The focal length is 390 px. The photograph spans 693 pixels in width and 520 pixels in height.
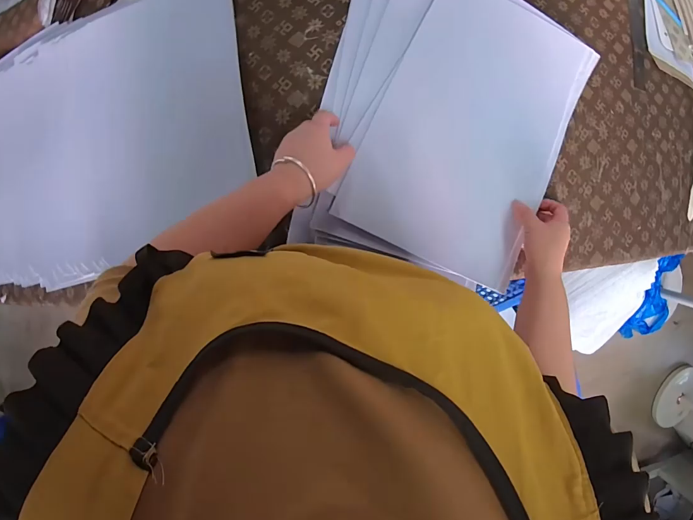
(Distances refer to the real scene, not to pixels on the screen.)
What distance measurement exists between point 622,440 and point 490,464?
98 millimetres

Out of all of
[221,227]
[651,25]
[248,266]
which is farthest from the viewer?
[651,25]

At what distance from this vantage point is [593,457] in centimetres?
18.7

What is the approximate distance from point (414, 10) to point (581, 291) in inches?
39.13

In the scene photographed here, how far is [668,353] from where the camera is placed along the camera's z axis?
1308 mm

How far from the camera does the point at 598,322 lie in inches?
42.66

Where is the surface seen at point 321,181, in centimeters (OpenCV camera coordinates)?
(-2.9, -8.7, 43.0)

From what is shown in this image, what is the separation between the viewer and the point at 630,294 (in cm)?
104.2

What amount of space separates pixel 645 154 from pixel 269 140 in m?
0.631

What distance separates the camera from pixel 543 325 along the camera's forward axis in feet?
1.386

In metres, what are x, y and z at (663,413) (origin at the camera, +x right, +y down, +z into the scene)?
(1.452, 0.787, 1.278)

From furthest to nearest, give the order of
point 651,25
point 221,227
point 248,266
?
point 651,25 → point 221,227 → point 248,266

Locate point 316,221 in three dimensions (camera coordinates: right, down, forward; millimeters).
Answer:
(-40, -50, 505)

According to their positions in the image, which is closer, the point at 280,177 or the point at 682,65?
the point at 280,177

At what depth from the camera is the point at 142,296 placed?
9.67 inches

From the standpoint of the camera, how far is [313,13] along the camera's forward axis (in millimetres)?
489

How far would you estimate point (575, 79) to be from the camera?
474 millimetres

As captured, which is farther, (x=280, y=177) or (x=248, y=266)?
(x=280, y=177)

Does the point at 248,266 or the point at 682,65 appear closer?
the point at 248,266

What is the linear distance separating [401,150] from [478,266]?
7.51 inches

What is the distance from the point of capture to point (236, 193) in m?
0.368

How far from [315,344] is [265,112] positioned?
0.404 meters

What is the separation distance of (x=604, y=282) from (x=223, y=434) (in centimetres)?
121.8
